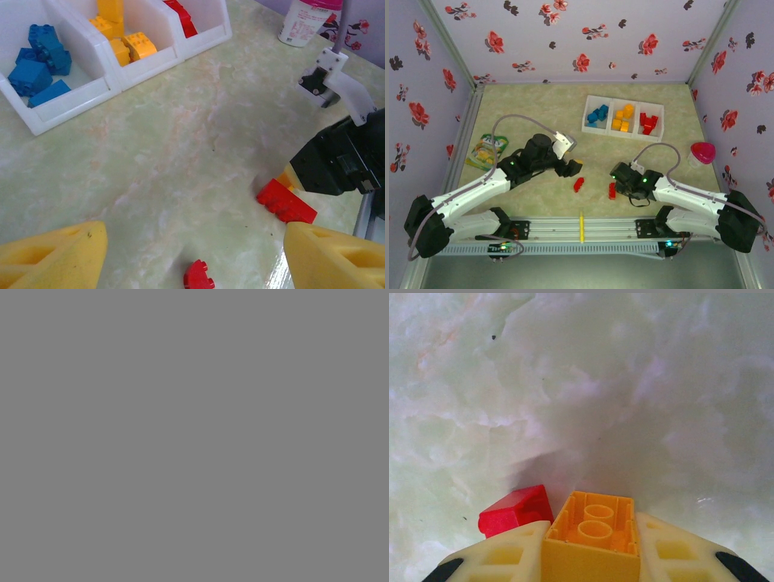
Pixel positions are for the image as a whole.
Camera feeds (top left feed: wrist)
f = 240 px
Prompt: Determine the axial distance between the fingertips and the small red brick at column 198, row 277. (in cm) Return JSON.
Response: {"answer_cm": 6.3}

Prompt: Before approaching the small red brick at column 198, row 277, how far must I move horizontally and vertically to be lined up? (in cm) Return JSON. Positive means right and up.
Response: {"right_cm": 0.4, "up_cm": -14.3}

